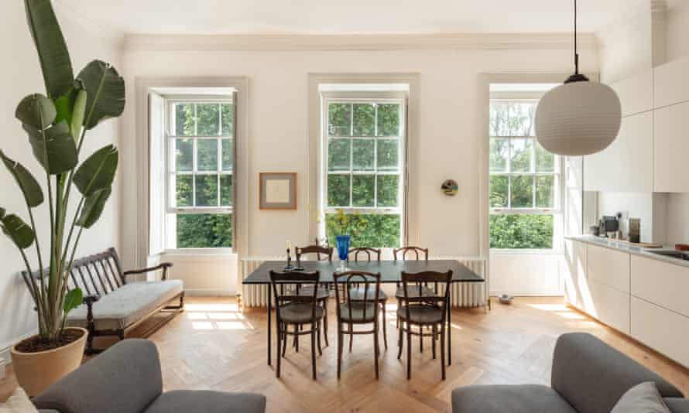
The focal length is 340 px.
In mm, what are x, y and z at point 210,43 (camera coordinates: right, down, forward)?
(-1787, -2168, 4562)

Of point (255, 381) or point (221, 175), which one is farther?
point (221, 175)

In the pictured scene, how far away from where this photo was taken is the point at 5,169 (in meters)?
3.01

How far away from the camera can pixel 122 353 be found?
5.63 feet

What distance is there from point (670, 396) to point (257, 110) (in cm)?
457

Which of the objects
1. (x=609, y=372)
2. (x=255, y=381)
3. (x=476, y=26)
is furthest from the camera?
(x=476, y=26)

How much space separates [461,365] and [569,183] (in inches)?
127

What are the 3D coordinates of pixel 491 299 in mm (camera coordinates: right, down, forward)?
(2097, 1333, 4902)

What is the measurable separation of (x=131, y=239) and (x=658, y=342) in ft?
19.7

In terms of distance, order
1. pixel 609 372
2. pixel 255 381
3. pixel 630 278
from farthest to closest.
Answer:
pixel 630 278
pixel 255 381
pixel 609 372

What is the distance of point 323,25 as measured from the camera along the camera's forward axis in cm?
427

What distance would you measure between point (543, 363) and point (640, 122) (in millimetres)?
2763

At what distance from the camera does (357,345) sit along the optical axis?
3.45 metres

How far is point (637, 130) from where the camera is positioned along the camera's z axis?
12.2 feet

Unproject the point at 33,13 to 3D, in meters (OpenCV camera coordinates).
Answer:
(-2.06, -1.28, 2.27)

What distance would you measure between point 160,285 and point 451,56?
4689 mm

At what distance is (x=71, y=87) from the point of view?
246 centimetres

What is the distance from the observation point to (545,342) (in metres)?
3.52

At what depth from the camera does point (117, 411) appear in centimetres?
151

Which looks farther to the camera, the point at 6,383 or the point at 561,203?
the point at 561,203

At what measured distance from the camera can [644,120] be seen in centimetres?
363

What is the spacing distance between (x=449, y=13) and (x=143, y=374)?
440cm
